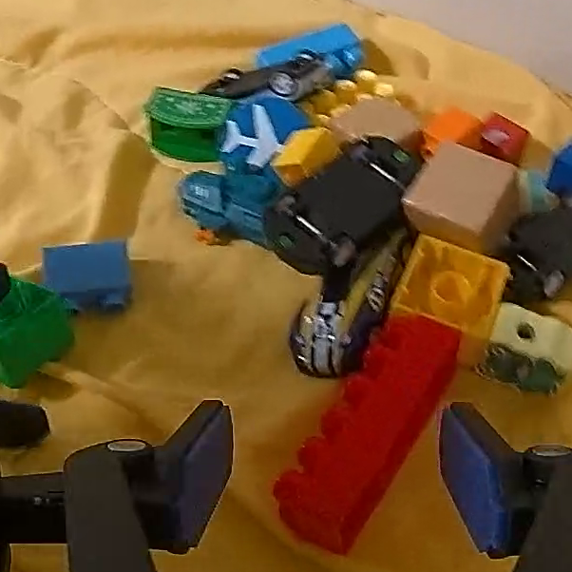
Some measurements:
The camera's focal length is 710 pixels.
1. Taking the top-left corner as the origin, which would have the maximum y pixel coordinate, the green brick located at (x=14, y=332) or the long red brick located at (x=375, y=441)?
the long red brick
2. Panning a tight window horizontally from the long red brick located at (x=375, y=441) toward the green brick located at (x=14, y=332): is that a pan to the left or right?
left
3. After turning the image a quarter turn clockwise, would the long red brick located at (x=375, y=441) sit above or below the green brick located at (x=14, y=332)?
below
